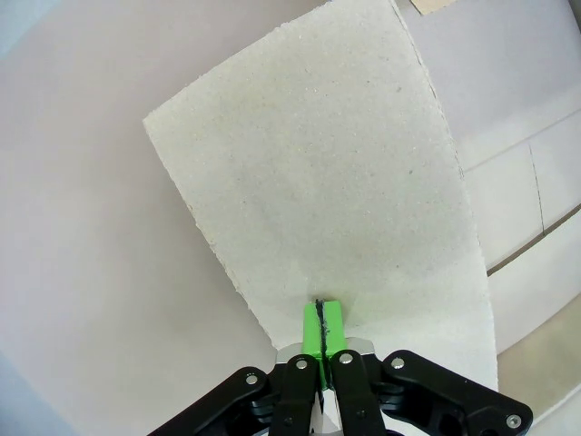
What distance separates the spot at pixel (277, 282) from the camera?
Roughly 15 cm.

What distance separates the spot at pixel (222, 328) from the camera?
Roughly 26 cm.

What distance separates the spot at pixel (491, 21) from the camera?
Roughly 18 cm.

